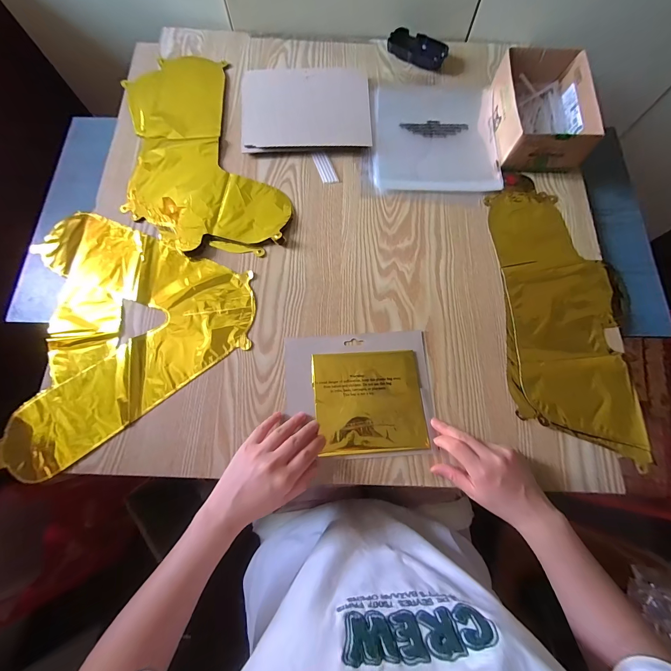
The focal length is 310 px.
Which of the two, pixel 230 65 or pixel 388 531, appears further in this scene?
pixel 230 65

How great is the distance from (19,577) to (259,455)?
932 mm

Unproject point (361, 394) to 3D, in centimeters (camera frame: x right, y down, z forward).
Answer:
(3.4, 7.9, 41.6)

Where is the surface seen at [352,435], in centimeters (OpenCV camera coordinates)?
(2.2, 13.1, 40.5)

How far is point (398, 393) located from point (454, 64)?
658mm

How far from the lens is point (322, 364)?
1.413 ft

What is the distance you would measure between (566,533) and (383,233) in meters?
0.440

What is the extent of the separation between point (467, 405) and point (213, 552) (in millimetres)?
344

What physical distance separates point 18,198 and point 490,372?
1268mm

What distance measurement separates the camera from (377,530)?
396mm

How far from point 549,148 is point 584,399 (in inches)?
15.07

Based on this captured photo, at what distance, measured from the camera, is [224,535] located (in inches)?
12.72

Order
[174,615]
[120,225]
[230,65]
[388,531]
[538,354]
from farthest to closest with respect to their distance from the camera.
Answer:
[230,65], [120,225], [538,354], [388,531], [174,615]

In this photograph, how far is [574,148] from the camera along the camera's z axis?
475 millimetres

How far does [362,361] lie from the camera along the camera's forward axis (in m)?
0.431

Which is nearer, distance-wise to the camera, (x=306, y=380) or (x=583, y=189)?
(x=306, y=380)

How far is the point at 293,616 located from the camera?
0.859ft

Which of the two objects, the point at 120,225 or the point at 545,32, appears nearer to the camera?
the point at 120,225

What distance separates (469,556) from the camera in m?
0.447

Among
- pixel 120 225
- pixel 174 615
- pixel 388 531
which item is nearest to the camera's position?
pixel 174 615

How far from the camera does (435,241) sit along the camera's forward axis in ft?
1.614

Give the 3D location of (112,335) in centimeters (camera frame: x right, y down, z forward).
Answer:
(-32.2, 0.0, 44.9)

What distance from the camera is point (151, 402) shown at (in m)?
0.420
